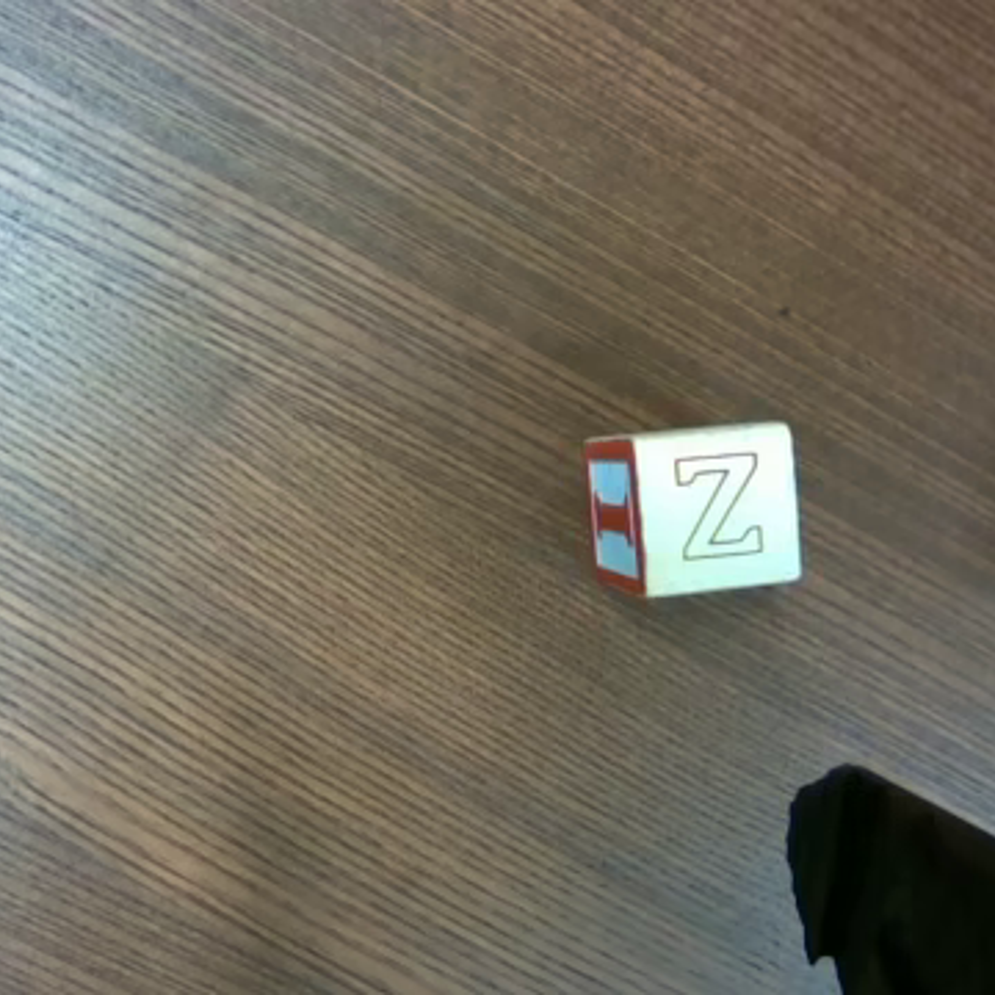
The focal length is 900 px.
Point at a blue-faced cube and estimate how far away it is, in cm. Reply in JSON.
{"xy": [692, 485], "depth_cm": 16.3}
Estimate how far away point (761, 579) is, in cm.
16.5
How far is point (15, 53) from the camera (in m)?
0.180
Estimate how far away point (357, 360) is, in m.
0.188
